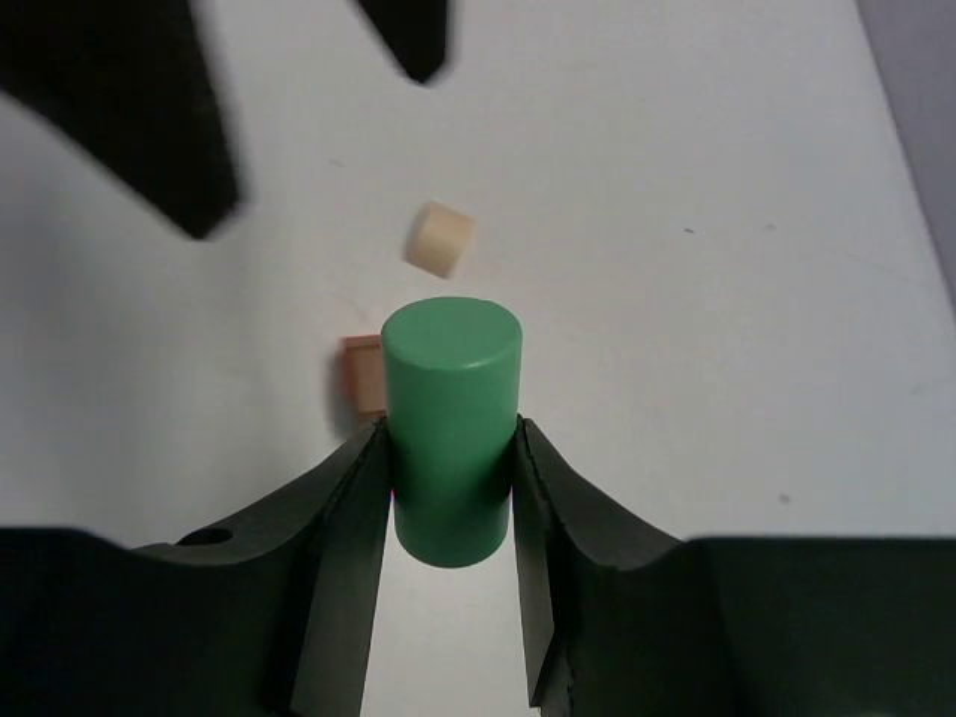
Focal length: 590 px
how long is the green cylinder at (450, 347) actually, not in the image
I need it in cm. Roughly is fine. approx. 6 centimetres
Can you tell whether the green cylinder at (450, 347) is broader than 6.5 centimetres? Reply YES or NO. NO
